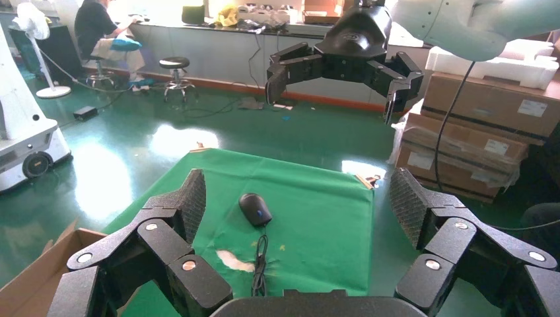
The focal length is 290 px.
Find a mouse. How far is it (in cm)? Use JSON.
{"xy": [255, 208], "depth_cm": 70.1}
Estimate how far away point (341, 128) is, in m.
2.827
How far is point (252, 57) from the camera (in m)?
3.162
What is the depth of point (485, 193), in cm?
192.5
